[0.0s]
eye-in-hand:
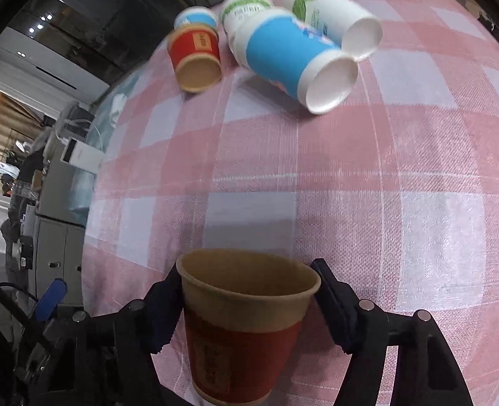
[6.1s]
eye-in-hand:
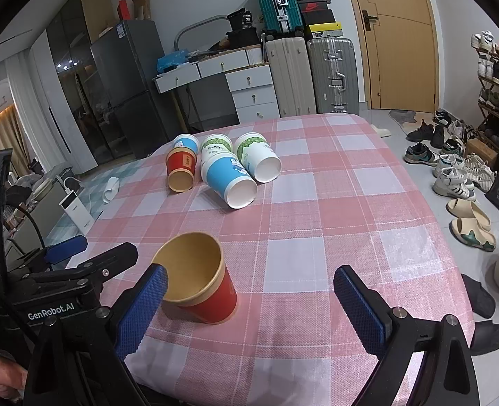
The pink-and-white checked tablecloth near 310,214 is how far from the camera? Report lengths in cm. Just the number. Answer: 29.3
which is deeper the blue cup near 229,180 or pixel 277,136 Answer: pixel 277,136
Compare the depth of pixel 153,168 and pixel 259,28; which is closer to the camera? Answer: pixel 153,168
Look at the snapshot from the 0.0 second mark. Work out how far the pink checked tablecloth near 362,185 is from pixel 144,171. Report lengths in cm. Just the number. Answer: 24.0
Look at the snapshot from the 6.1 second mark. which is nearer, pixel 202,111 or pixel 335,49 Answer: pixel 335,49
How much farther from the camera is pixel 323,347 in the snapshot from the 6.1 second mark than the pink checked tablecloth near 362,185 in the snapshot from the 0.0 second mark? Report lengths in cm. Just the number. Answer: 3.1
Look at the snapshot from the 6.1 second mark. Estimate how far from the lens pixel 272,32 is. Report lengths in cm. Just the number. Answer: 122.5
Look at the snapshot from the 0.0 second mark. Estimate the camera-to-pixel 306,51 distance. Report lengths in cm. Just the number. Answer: 10.7
